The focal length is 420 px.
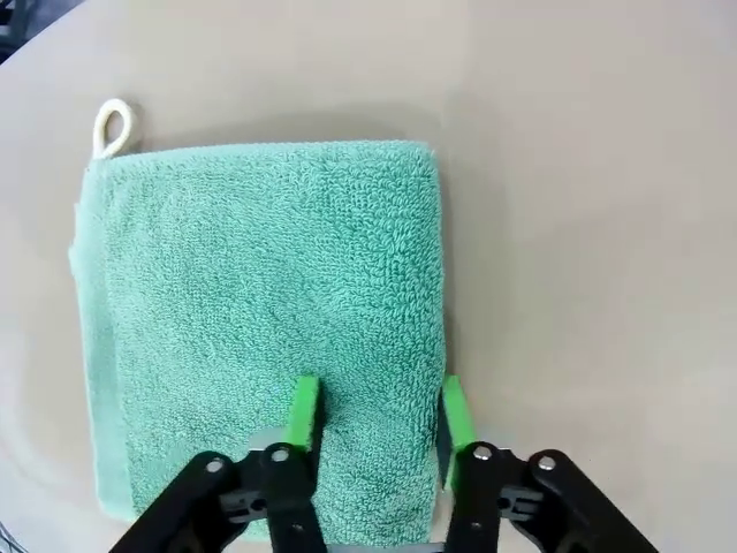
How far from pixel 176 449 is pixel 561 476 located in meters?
0.14

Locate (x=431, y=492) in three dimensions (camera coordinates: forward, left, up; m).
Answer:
(0.144, -0.023, -0.078)

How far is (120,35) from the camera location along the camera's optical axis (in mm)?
144

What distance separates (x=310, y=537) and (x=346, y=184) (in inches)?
3.73

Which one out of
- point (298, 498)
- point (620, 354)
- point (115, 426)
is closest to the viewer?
point (298, 498)

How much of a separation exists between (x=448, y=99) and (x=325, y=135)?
0.144 feet

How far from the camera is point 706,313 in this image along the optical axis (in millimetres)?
122

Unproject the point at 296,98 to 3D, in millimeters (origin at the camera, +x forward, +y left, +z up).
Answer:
(137, 26, 66)

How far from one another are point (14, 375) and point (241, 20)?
1.023 ft

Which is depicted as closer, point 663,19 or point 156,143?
point 663,19

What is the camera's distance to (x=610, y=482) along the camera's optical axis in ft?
0.49

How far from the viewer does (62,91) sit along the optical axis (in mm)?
159

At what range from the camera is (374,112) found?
132mm

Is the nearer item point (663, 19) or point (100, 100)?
point (663, 19)

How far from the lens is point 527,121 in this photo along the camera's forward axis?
12.2 centimetres

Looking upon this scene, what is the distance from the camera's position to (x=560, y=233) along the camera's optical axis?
130 mm

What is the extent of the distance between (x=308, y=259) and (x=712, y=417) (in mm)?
181

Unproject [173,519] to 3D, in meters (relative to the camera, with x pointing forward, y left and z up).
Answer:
(0.076, 0.044, -0.052)

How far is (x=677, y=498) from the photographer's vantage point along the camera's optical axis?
145 millimetres

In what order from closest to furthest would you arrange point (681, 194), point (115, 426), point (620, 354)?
point (681, 194) < point (620, 354) < point (115, 426)

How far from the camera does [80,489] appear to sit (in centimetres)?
26.3

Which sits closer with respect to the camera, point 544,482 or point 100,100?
point 544,482

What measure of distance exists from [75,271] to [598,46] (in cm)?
22.5
